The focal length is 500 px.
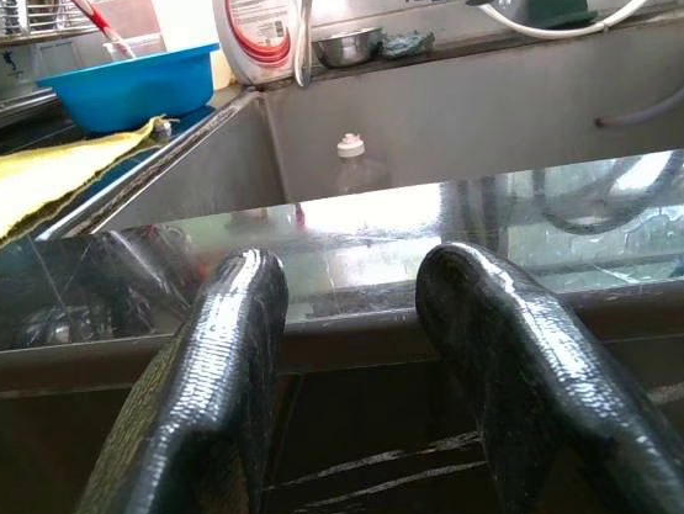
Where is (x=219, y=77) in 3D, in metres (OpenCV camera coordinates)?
(-0.144, -0.213, 0.575)

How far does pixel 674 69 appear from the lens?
20.85 inches

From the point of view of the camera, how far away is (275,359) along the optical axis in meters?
0.09

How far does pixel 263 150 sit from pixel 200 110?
97 millimetres

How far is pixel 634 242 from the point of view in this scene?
4.95 inches

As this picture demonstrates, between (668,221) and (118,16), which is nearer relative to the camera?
(668,221)

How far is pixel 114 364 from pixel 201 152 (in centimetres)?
28.8

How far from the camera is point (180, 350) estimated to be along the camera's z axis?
0.211 feet

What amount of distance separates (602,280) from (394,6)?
54.3 centimetres

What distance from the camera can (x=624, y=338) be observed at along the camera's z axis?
0.11m

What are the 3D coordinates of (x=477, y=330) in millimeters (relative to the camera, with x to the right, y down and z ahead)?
(21, 11, 78)

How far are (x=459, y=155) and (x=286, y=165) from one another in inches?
8.13

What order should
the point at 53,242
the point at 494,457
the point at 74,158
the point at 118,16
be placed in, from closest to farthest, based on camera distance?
the point at 494,457, the point at 53,242, the point at 74,158, the point at 118,16

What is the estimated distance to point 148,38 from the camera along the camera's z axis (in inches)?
22.98

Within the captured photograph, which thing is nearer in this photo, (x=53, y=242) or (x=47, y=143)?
(x=53, y=242)

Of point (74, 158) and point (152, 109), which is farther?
point (152, 109)

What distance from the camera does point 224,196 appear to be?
1.384 ft

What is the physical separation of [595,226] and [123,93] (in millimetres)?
405

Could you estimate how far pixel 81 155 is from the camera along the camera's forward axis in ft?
1.15

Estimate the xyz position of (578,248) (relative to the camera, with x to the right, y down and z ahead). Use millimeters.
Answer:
(60, -2, 128)

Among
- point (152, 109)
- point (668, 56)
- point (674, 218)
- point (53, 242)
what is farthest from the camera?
point (668, 56)

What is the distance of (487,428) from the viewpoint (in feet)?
0.25

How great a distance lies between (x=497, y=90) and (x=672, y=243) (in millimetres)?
474
